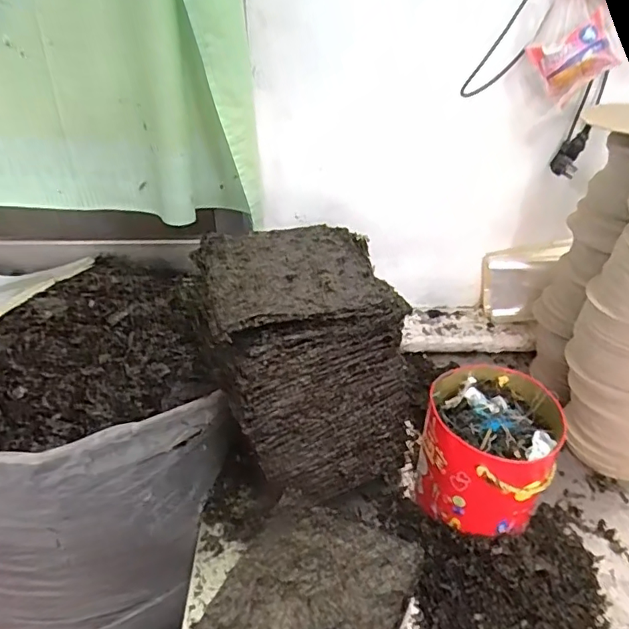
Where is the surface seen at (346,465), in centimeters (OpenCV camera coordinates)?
(4.3, 20.6, 71.1)

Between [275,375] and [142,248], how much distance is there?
0.644 m

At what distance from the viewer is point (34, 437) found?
62.7 centimetres

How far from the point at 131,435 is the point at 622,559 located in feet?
2.200

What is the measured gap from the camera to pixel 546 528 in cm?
72.8

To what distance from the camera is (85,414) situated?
0.657 metres

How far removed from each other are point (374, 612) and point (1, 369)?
520 mm

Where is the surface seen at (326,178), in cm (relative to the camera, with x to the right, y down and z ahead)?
(2.1, -24.2, 92.9)

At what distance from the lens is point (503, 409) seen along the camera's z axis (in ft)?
2.273

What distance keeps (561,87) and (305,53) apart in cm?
41.5

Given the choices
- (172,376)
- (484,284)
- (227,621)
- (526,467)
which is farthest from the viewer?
(484,284)

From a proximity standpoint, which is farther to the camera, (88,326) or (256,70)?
(256,70)

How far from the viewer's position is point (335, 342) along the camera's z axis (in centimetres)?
57.0

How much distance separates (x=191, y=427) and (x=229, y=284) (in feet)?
0.800

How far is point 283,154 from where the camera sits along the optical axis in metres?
0.877

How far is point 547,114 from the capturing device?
2.768ft

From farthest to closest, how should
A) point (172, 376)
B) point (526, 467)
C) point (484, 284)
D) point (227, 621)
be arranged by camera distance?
point (484, 284), point (172, 376), point (526, 467), point (227, 621)

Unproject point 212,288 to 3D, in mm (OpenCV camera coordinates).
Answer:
(-114, -30, 581)

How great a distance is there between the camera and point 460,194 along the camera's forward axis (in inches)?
39.00

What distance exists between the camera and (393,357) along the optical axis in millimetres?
625

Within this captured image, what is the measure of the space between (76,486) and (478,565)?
506 mm

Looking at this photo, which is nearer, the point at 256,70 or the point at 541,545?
the point at 541,545
